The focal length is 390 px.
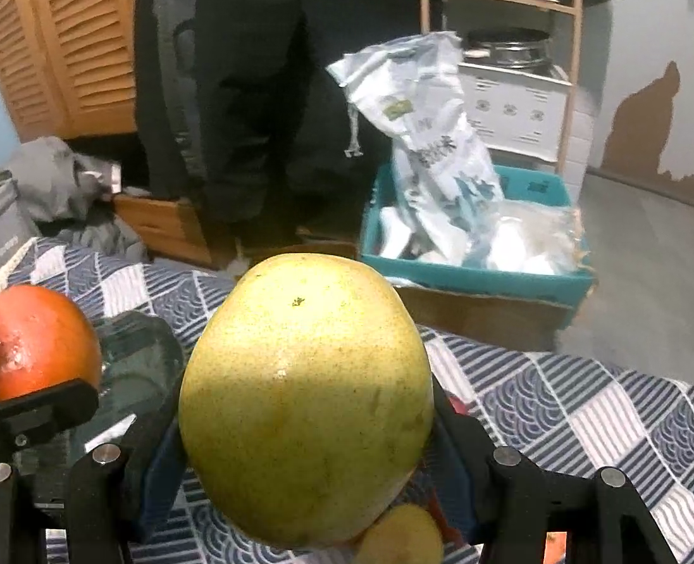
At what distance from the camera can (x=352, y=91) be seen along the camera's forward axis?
0.49 metres

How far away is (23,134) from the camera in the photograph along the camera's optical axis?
90.1 cm

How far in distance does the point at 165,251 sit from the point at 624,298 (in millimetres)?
1352

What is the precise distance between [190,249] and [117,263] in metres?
0.50

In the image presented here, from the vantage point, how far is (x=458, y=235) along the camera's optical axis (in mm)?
582

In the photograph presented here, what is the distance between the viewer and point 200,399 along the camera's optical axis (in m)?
0.08

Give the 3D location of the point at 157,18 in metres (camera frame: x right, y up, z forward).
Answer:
(-0.308, 0.451, 0.495)

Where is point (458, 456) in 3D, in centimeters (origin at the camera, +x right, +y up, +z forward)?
(2.5, -3.8, 7.7)

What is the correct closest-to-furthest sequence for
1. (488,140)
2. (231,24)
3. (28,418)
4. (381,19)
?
(28,418)
(231,24)
(381,19)
(488,140)

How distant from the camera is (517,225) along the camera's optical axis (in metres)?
0.54

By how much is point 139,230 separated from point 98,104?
0.40 m

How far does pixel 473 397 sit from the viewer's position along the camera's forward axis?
36.8 centimetres

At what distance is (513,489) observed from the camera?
6.4cm

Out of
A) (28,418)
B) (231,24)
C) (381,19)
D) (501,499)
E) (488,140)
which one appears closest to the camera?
(501,499)

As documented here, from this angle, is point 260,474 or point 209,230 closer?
point 260,474

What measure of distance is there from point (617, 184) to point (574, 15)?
1125 mm

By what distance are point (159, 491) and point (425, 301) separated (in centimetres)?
52.9

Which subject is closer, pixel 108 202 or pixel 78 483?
pixel 78 483

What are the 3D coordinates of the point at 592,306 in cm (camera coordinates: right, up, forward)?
(67.9, -6.7, 92.2)

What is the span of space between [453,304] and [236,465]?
20.60 inches

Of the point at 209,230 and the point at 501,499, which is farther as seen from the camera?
the point at 209,230

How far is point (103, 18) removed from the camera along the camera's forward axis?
0.56m

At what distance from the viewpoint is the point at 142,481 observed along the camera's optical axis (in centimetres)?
6.4
